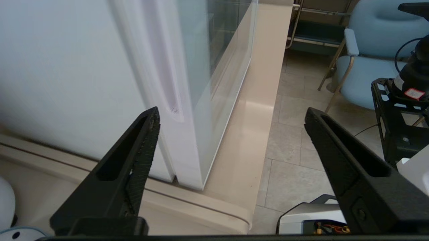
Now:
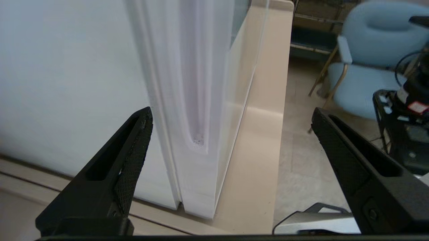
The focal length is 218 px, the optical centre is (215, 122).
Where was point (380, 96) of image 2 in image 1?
[378, 84]
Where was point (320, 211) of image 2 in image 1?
[327, 202]
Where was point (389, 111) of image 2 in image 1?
[386, 98]
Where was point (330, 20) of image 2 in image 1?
[339, 13]
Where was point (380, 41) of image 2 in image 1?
[390, 32]
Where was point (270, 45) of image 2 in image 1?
[268, 39]
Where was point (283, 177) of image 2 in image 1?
[291, 170]
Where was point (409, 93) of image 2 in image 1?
[404, 80]
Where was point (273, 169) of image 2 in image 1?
[262, 150]
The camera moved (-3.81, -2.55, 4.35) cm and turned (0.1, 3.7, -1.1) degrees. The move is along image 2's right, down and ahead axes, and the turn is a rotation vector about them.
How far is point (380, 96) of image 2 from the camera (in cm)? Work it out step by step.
Match in image 1: (378, 84)
Lens distortion: small
Without the rotation = (378, 84) rotated by (-0.1, -3.7, 1.1) degrees = (358, 89)
Parallax in x = 358 - 380 = -22 px
Pixels from centre = 358 - 215 = 143 px
Depth = (focal length * move right - pixels from centre * move ahead) / parallax = (218 * (-3.81) - 143 * 4.35) / (-22) = (-830.58 - 622.05) / (-22) = -1452.63 / (-22) = 66.0 cm
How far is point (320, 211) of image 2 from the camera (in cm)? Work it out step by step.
Match in image 1: (327, 202)
Lens distortion: small
Without the rotation = (327, 202) rotated by (-0.1, -3.7, 1.1) degrees = (308, 202)
Parallax in x = 308 - 320 = -12 px
Pixels from centre = 308 - 215 = 93 px
Depth = (focal length * move right - pixels from centre * move ahead) / parallax = (218 * (-3.81) - 93 * 4.35) / (-12) = (-830.58 - 404.55) / (-12) = -1235.13 / (-12) = 102.9 cm
